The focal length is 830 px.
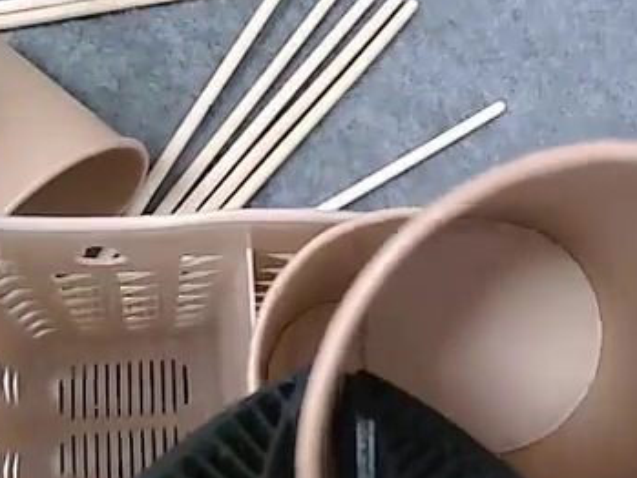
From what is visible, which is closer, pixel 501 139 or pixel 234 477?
pixel 234 477

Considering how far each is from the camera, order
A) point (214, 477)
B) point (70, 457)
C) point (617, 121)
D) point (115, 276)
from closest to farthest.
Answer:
1. point (214, 477)
2. point (115, 276)
3. point (70, 457)
4. point (617, 121)

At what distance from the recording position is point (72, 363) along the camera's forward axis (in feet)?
1.066

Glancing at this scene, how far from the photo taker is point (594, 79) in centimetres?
41.8

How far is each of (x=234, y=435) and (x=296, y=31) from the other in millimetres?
297

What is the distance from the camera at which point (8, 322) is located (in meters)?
0.264

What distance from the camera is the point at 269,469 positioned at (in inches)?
4.32

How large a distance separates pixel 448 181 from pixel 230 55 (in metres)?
0.114

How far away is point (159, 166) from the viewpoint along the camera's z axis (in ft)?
1.171

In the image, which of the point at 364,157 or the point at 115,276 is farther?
the point at 364,157

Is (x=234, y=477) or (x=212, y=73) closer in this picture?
(x=234, y=477)

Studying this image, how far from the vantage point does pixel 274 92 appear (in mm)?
383

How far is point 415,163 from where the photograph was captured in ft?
1.261

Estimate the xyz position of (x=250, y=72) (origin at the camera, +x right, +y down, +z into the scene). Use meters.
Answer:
(-0.030, -0.076, 0.382)

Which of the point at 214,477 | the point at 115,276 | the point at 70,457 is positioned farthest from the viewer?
the point at 70,457

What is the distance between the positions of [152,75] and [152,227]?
0.612 feet

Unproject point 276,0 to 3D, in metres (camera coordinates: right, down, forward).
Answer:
(-0.019, -0.110, 0.389)

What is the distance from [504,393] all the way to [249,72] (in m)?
0.237

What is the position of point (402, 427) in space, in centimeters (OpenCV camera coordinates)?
(1.2, 2.7, 11.7)

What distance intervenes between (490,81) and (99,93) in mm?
182

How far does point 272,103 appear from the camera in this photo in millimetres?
376

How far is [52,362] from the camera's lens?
32.1 centimetres

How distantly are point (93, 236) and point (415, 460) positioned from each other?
0.116 metres
